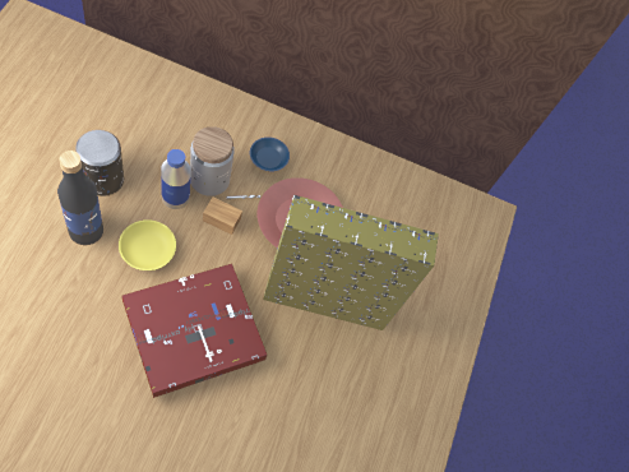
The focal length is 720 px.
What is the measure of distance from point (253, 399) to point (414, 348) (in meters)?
0.303

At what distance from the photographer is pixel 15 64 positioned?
1399 mm

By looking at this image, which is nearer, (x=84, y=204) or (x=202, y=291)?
(x=84, y=204)

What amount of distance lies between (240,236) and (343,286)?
25.7cm

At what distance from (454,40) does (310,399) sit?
79.5 cm

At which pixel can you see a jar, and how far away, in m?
(211,161), 1.240 m

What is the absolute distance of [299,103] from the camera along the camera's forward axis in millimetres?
1838

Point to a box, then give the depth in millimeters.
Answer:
(193, 329), 1191 millimeters

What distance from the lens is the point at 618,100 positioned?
2594 mm

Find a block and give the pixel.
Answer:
[222,216]

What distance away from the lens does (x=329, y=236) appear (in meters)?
1.028

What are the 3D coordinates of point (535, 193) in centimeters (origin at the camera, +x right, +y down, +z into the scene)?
(71.5, -13.8, 234.1)

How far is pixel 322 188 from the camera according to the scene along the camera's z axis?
1378 millimetres

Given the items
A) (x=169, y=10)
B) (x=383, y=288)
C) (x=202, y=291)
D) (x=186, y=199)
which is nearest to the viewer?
(x=383, y=288)

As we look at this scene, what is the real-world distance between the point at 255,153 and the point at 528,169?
4.199 ft

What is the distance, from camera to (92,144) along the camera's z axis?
4.015 feet

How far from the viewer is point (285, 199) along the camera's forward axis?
1365mm

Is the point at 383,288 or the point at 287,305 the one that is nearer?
the point at 383,288

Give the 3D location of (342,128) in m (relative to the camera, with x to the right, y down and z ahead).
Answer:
(0.072, -0.277, 1.857)

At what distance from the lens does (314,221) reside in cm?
103.5
